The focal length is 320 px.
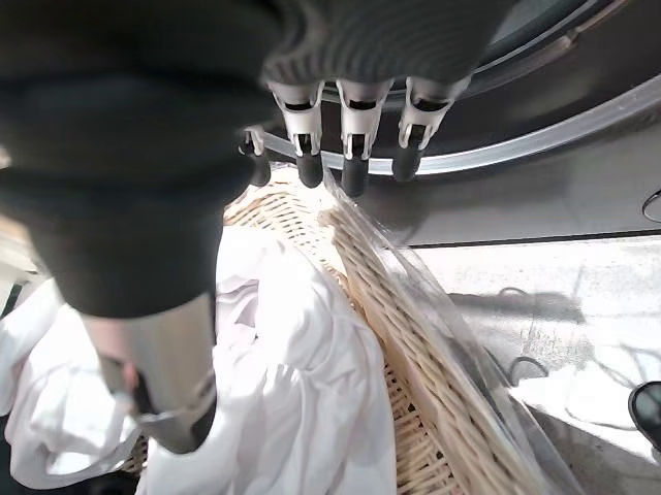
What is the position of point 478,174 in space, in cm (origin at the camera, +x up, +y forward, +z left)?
(10.7, 39.6, -19.8)

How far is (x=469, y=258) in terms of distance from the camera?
0.628 meters

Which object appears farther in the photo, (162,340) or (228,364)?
(228,364)

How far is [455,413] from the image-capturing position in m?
0.140

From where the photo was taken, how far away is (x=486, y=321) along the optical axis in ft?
1.928

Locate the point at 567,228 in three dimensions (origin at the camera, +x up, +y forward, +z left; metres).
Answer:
(0.052, 0.487, -0.376)

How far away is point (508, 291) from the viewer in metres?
0.578

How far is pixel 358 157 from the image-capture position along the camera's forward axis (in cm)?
15.8

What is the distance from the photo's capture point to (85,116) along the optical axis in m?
0.042

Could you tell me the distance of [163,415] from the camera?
0.231ft

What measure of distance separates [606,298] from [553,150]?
312 millimetres

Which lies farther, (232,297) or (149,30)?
(232,297)

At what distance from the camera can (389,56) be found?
0.066 metres

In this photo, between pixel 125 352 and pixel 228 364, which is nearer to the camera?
pixel 125 352

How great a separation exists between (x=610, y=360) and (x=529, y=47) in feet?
1.572

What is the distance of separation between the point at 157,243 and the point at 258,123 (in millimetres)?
29

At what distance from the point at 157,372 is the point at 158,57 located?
55 millimetres
